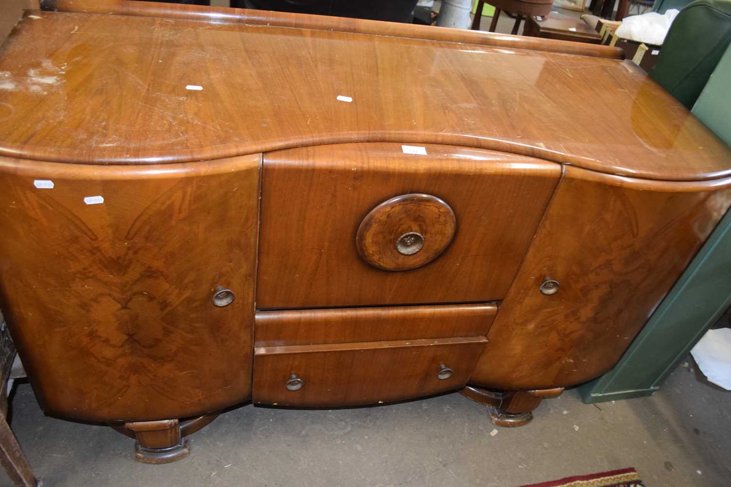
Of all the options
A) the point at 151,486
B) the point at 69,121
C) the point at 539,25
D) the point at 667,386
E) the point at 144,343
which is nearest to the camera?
the point at 69,121

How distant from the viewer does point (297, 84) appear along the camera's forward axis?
3.23 ft

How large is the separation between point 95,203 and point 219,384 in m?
0.48

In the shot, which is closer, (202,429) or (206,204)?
(206,204)

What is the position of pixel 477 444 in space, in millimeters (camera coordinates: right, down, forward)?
(283, 508, 1443)

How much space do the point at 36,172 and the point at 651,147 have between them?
979 mm

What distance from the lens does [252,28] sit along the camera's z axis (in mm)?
1152

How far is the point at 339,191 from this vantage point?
873 millimetres

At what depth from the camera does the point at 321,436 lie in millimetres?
1408

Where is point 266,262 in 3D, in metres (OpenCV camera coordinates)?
(-0.16, 0.03, 0.95)

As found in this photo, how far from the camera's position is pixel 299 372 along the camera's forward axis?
1.14m

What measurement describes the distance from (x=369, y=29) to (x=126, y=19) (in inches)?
19.0

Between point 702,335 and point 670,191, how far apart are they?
67 cm

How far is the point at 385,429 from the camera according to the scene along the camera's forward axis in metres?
1.44

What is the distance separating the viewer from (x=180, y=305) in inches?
37.5

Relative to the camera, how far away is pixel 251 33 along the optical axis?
1132mm

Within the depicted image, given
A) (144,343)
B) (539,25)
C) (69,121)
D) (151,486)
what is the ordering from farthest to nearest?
1. (539,25)
2. (151,486)
3. (144,343)
4. (69,121)

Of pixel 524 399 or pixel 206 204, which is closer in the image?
pixel 206 204

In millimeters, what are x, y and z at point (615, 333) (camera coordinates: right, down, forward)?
(561, 202, 1286)

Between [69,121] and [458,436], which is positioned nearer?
[69,121]

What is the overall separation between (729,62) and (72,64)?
1.24 meters

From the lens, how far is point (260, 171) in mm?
826

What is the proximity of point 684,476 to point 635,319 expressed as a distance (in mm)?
504
